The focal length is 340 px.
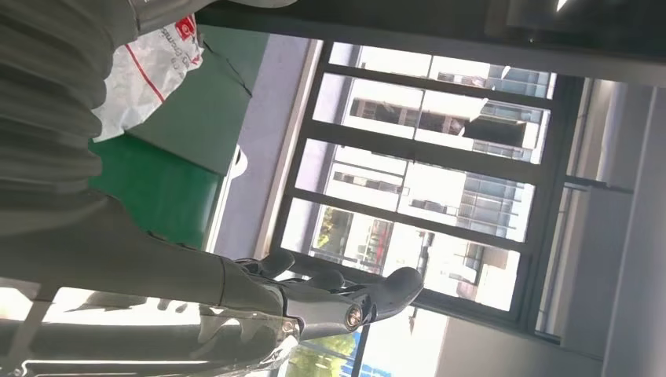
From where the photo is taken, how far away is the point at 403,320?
9.073ft

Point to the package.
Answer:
(153, 67)

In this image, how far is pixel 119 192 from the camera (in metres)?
0.564

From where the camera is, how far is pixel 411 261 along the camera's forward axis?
9.379 ft
